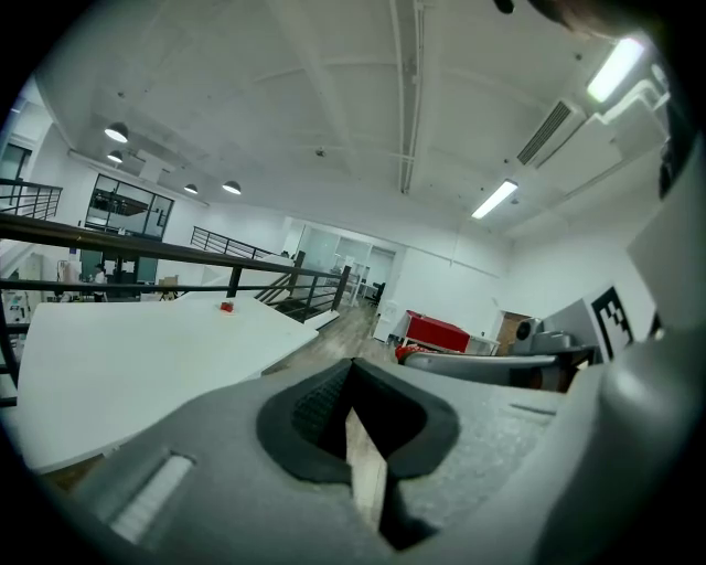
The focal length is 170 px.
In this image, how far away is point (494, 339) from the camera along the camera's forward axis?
323.1 centimetres

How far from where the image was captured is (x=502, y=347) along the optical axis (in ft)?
10.33

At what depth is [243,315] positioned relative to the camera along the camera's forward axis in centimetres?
82.8

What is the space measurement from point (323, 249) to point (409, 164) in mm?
4296

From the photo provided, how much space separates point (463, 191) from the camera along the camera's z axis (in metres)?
2.92

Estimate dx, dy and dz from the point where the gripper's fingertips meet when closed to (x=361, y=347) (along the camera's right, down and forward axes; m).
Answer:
(0.139, 1.172, 2.735)

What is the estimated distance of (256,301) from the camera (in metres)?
1.10

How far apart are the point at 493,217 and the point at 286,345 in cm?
468.2

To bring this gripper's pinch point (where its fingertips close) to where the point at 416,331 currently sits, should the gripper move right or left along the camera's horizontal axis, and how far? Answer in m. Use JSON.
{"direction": "right", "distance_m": 1.170}

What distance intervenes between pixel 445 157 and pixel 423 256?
2.16 meters

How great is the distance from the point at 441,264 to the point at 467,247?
77.8 cm

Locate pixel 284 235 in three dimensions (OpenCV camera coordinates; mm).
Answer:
(-2241, -1407, 5081)

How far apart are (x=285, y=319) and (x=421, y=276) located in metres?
3.44

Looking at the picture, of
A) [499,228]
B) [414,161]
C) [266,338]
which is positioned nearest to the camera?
[266,338]

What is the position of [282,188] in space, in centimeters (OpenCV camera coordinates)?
(-215.9, -280.0, 453.1)

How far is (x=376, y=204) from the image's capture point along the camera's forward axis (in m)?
4.00

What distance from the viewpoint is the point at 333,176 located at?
13.774 ft

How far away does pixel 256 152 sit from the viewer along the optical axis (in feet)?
12.20

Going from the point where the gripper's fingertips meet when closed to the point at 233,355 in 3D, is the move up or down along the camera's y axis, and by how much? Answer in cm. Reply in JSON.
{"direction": "down", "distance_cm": 22.7}

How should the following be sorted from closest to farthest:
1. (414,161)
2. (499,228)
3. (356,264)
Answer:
1. (414,161)
2. (499,228)
3. (356,264)

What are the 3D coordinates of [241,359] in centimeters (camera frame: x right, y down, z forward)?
(-40.5, 29.2, 50.0)

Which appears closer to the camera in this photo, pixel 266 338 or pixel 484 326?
pixel 266 338

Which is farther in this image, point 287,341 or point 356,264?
point 356,264

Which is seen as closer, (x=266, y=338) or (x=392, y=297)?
(x=266, y=338)

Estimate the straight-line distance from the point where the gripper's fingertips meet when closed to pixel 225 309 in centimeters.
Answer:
97.2

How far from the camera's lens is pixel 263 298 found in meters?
3.57

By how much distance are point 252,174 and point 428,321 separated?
22.958ft
